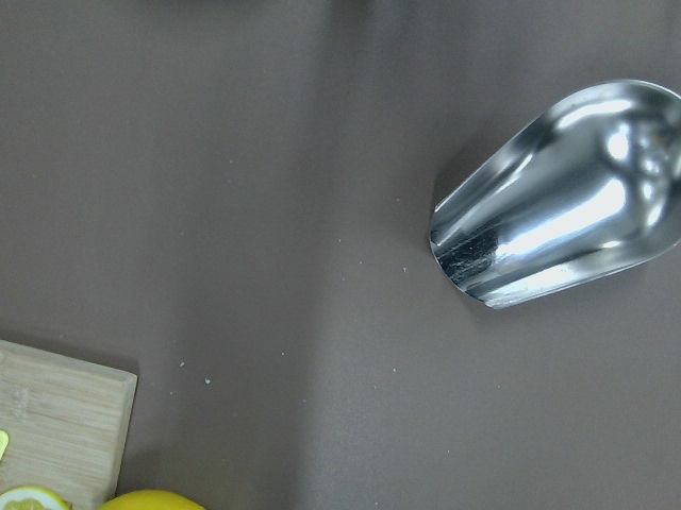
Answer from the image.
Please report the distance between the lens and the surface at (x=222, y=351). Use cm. 31.2
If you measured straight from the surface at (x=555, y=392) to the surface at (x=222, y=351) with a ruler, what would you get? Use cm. 20.9
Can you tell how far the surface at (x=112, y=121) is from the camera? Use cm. 30.9
